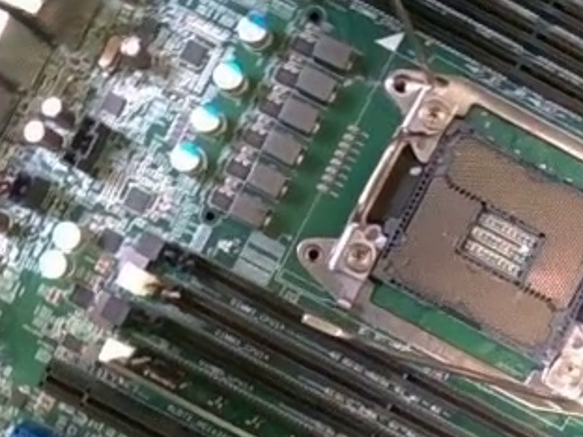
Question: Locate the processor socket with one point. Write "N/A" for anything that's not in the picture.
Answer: (494, 234)

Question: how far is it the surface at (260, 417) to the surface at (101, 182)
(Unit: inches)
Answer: 3.3 in

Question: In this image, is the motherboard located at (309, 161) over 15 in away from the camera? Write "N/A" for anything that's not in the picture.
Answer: no

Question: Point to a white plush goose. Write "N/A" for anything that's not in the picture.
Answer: N/A

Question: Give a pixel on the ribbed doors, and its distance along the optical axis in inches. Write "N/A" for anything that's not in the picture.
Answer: N/A

